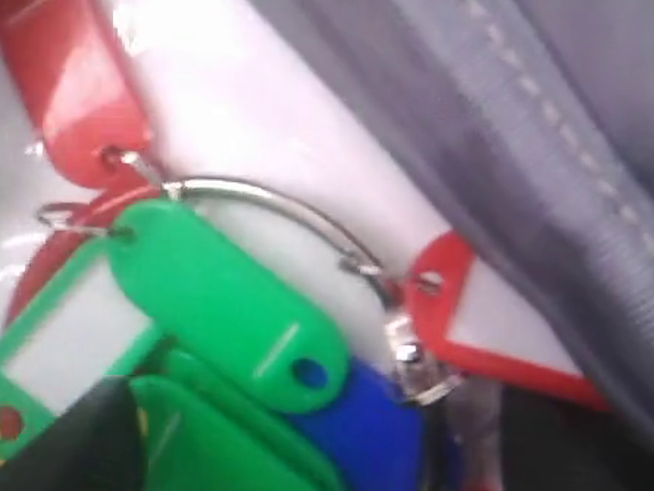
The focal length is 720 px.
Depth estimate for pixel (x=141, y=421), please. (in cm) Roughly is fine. 10 cm
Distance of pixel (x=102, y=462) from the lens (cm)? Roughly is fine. 9 cm
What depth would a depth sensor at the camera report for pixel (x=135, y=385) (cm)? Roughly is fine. 10 cm
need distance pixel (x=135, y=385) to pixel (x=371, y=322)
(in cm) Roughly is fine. 4 cm
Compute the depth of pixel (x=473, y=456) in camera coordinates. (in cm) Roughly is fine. 11 cm
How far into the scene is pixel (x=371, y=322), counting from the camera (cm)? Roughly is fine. 11 cm
